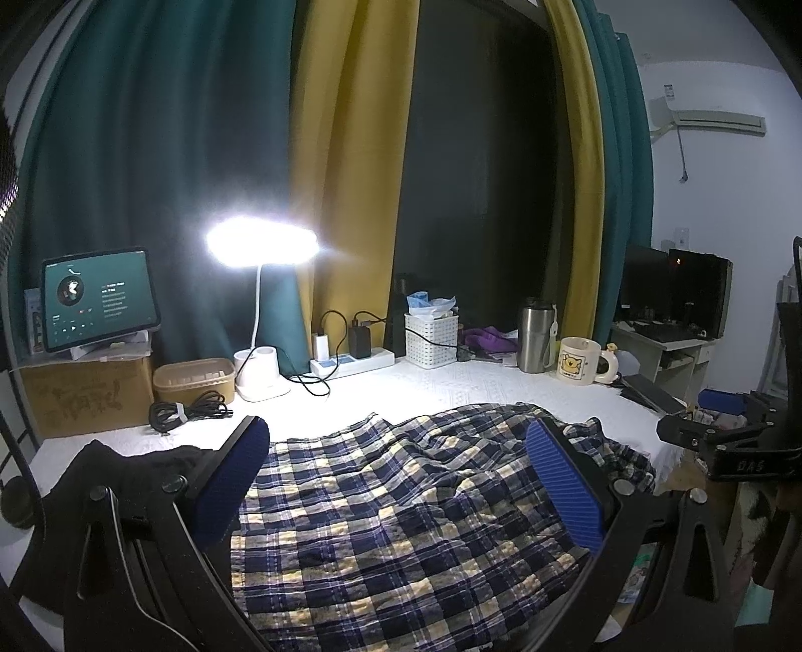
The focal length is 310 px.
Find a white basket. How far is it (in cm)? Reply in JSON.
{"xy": [430, 356], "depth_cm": 69.2}
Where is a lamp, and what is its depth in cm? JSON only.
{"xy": [243, 240], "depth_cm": 38.9}
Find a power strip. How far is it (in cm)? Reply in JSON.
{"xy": [380, 358], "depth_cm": 70.4}
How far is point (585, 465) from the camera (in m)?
0.071
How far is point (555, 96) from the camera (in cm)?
76.9
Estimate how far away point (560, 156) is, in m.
0.826
